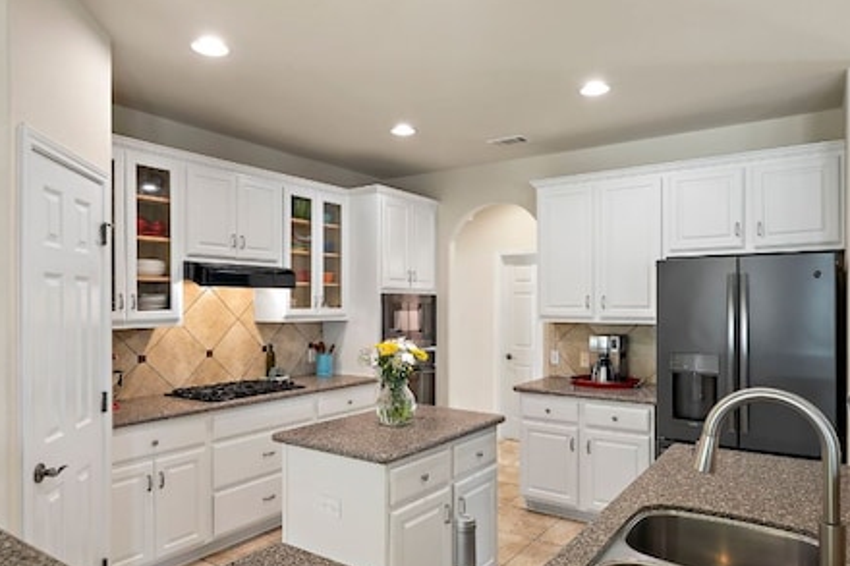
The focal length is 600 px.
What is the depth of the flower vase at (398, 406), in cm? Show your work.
Edges: (400, 382), (400, 426)
Real span ≈ 20.6 cm
Apparent span = 426 - 382 = 44 px
Distance = focal length * real span / apparent span = 600 * 20.6 / 44 = 280.9 cm
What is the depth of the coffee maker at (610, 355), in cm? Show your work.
Edges: (608, 333), (608, 382)
Real span ≈ 35.9 cm
Apparent span = 382 - 333 = 49 px
Distance = focal length * real span / apparent span = 600 * 35.9 / 49 = 439.6 cm
